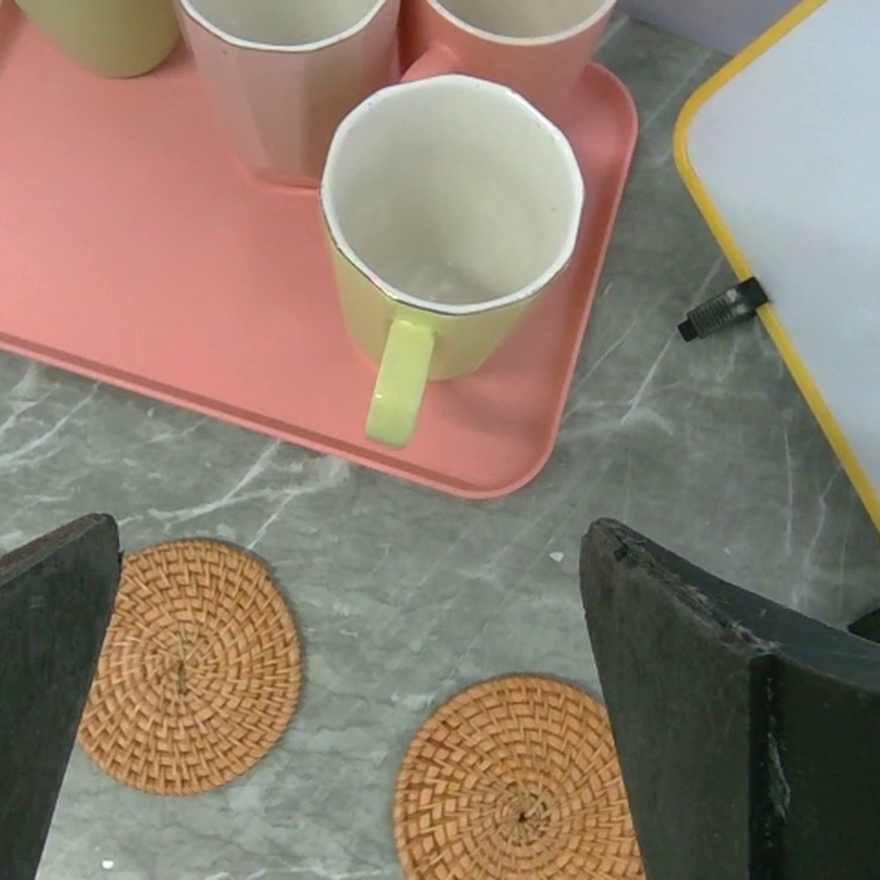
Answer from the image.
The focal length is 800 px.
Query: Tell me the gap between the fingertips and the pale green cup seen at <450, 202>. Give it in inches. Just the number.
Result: 7.9
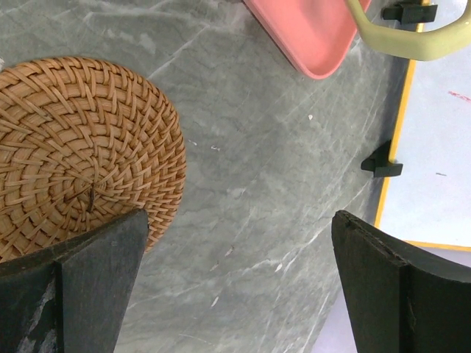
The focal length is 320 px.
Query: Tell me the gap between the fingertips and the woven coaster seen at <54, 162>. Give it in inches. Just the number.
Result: 3.0
